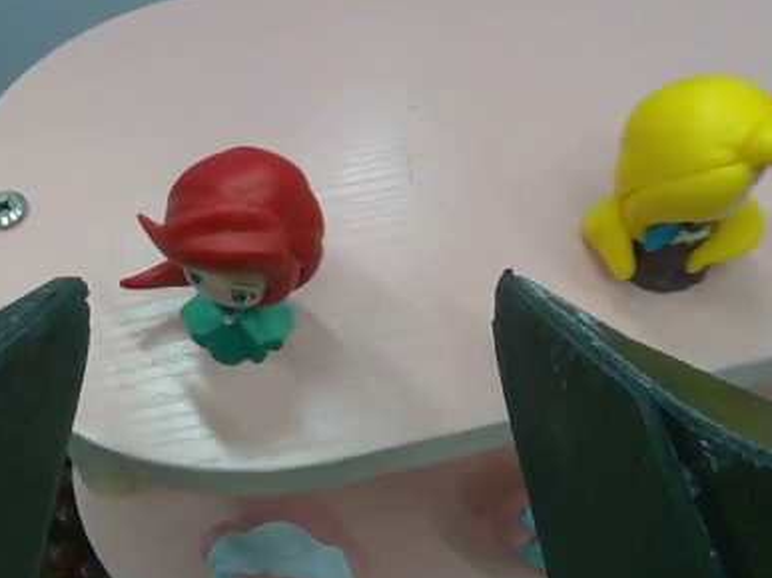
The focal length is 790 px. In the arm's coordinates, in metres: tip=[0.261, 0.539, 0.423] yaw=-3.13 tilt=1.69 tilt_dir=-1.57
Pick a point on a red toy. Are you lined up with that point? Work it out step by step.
Red toy: at (242, 234)
Where the gripper would land if it went straight down: (296, 408)
Gap right in the image ≈ -0.008 m
Gap up in the image ≈ 0.007 m
Image right, in the arm's axes = (cos(yaw), sin(yaw)) = (cos(-3.13), sin(-3.13)) = (-1.000, -0.012)
Image up, in the arm's axes = (-sin(yaw), cos(yaw)) = (0.012, -1.000)
Move = gap right × image right + gap up × image up = -0.008 × (-1.000, -0.012) + 0.007 × (0.012, -1.000) = (0.008, -0.007) m
Target = tip + move = (0.261, 0.539) + (0.008, -0.007) = (0.269, 0.532) m
Distance to move = √(0.008² + (-0.007)²) = 0.011 m
Lined up (within 0.02 m)? 0.011 < 0.02, so yes
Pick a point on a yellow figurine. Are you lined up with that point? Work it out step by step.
Yellow figurine: at (703, 136)
Where the gripper would land if it went straight down: (296, 408)
Gap right in the image ≈ 0.087 m
Gap up in the image ≈ 0.031 m
Image right, in the arm's axes = (cos(yaw), sin(yaw)) = (cos(-3.13), sin(-3.13)) = (-1.000, -0.012)
Image up, in the arm's axes = (-sin(yaw), cos(yaw)) = (0.012, -1.000)
Move = gap right × image right + gap up × image up = 0.087 × (-1.000, -0.012) + 0.031 × (0.012, -1.000) = (-0.087, -0.032) m
Target = tip + move = (0.261, 0.539) + (-0.087, -0.032) = (0.174, 0.507) m
Distance to move = √((-0.087)² + (-0.032)²) = 0.093 m
Lined up (within 0.02 m)? 0.093 ≥ 0.02, so no
